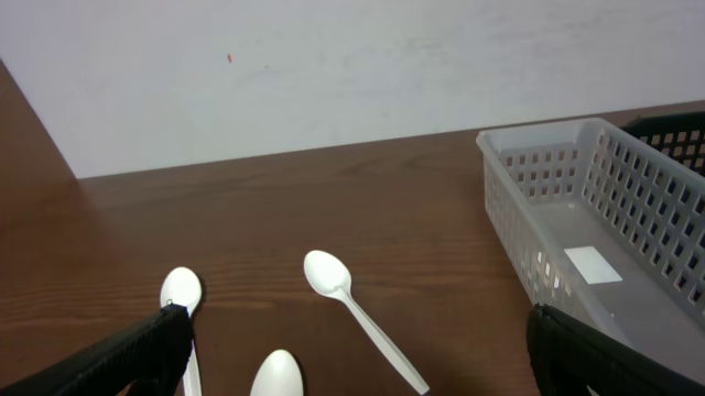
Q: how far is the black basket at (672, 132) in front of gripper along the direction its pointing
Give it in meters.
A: around 0.270 meters
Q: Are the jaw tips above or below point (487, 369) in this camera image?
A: above
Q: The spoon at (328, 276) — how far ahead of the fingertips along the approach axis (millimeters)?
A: around 194 millimeters
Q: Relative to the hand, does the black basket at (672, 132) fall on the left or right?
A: right
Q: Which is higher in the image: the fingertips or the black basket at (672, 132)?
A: the black basket at (672, 132)
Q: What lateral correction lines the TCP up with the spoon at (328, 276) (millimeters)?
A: left: 23 millimeters
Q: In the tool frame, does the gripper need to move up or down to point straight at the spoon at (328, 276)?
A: down
